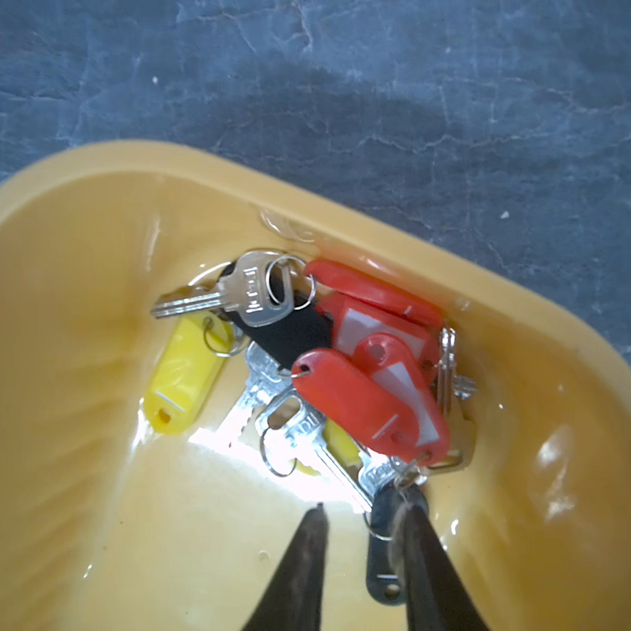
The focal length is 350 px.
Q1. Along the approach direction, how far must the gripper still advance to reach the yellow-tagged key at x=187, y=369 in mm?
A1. ~46 mm

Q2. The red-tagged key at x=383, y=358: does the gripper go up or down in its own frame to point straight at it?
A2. up

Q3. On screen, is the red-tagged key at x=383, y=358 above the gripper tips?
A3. yes

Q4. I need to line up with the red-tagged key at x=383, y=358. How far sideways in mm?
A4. 6 mm right

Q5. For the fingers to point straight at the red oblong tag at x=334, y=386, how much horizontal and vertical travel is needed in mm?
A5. 11 mm left, 15 mm up

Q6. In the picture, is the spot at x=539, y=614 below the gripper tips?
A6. yes

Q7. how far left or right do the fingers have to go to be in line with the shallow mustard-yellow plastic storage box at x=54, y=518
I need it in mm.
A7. 109 mm left

